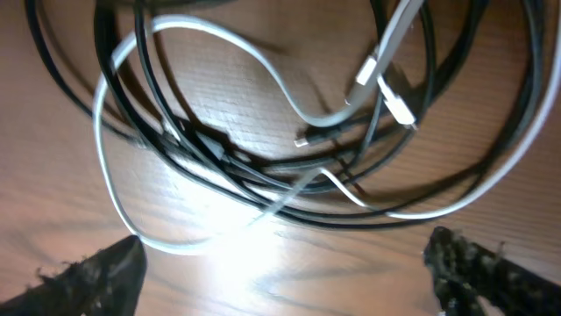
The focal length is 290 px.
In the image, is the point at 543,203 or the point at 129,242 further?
the point at 543,203

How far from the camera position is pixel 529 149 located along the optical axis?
176mm

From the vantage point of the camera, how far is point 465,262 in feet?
0.248

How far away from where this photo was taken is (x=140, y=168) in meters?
0.191

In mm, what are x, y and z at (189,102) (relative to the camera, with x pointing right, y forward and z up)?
(-53, 171, 33)

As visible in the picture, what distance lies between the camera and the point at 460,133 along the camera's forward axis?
17.4 centimetres

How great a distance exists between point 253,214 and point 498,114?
16.7 cm

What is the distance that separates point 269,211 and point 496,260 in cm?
14.6

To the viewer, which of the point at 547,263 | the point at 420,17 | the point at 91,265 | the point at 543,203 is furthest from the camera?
the point at 547,263

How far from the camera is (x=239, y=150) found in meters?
0.183

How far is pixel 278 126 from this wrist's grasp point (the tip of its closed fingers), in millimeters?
97

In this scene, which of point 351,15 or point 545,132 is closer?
point 351,15

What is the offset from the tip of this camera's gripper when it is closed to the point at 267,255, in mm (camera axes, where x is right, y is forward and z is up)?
(-8, 125, -42)

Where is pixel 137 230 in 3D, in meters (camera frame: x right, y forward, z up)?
(-0.106, 0.213, -0.055)

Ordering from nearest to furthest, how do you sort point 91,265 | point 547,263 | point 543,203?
point 91,265
point 543,203
point 547,263

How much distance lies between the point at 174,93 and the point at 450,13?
0.157m

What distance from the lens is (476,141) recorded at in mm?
176

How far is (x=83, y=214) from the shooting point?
208mm

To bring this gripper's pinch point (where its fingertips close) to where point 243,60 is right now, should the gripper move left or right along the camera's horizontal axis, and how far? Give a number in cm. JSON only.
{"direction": "left", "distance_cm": 1.9}

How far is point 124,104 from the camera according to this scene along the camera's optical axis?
0.164 m

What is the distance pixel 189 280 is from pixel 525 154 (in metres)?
0.258

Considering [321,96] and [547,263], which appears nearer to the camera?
[321,96]

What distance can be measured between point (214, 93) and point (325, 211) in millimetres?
109

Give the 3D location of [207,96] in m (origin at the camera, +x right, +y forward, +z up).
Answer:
(-0.042, 0.169, 0.036)

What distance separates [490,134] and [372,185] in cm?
7.7

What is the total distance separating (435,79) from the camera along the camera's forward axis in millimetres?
159

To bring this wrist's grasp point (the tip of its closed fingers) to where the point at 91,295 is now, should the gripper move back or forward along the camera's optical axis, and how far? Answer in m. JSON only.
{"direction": "back", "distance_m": 0.023}
